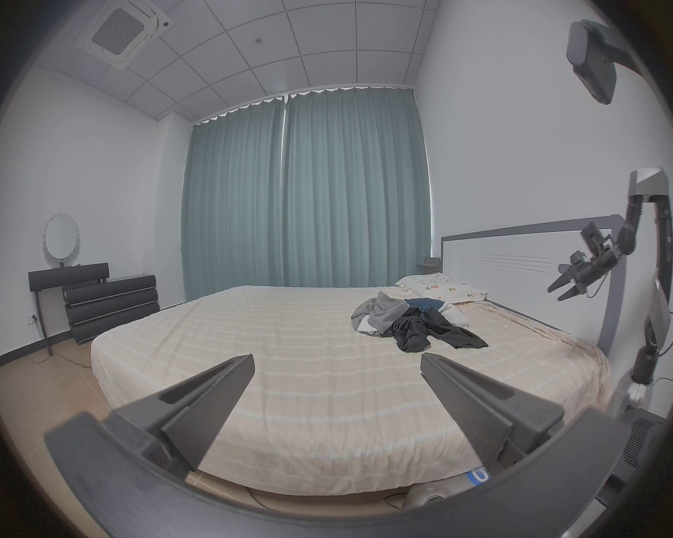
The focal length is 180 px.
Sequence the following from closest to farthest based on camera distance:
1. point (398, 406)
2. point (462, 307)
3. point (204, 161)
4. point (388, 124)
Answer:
point (398, 406) → point (462, 307) → point (388, 124) → point (204, 161)

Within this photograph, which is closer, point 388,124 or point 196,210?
point 388,124

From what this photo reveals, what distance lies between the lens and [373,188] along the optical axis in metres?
1.870

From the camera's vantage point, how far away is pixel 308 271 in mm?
2022

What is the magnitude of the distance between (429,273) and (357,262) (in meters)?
0.772

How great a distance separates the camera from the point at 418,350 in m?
0.535

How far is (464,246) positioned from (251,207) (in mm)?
2223

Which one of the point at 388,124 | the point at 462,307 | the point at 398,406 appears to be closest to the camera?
the point at 398,406

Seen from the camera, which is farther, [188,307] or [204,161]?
[204,161]

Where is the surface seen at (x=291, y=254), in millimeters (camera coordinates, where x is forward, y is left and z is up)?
(2023, 494, 158)

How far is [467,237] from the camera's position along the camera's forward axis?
1.133 meters

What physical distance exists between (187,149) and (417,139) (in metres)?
3.285

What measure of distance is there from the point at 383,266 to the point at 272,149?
1932 millimetres

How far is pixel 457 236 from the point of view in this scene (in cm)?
126.2

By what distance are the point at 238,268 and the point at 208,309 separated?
1259 mm

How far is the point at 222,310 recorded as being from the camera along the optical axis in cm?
94.6

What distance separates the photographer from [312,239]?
198.4 centimetres

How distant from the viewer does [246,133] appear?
1.932 metres

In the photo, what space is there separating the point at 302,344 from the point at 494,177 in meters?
1.362

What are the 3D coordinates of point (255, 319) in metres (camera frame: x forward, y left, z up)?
(0.838, 0.397, -0.254)

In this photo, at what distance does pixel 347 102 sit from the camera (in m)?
1.778

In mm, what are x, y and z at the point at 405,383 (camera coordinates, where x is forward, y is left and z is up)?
(394, -176, -289)
